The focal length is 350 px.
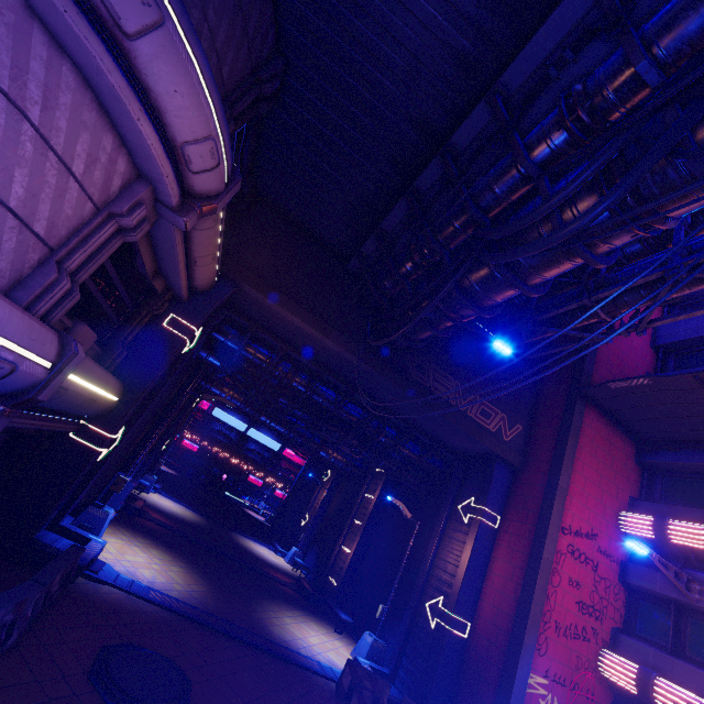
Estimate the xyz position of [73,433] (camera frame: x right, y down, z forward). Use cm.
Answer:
(-752, 221, 949)

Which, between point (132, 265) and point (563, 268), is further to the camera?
point (132, 265)

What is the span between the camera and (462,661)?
12.1m

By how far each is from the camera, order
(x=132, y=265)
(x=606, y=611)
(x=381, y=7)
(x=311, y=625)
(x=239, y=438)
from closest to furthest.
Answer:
(x=381, y=7) → (x=132, y=265) → (x=606, y=611) → (x=311, y=625) → (x=239, y=438)

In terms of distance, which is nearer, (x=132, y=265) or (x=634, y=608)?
(x=132, y=265)

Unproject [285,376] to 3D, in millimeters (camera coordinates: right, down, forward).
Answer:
(-2987, 1111, 15797)

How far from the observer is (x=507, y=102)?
694 cm

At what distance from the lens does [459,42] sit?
266 inches

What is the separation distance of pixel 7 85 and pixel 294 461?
151ft

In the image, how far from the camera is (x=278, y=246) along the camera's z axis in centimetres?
1293

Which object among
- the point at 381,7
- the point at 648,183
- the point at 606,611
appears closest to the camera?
the point at 648,183

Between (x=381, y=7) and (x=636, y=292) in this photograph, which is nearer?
(x=381, y=7)

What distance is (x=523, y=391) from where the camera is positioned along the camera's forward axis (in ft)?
52.6

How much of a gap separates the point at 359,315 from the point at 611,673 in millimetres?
14417

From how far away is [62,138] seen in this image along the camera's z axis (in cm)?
500

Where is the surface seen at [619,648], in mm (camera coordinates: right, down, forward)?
(9024, 9988, 11859)

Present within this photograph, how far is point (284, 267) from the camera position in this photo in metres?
12.8

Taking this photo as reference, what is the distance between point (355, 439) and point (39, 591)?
41.3 feet

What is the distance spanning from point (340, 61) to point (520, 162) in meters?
4.78

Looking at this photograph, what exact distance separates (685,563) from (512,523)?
18.0 feet

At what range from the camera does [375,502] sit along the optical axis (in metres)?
21.3

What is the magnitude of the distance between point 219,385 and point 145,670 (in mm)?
17767

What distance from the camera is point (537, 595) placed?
441 inches
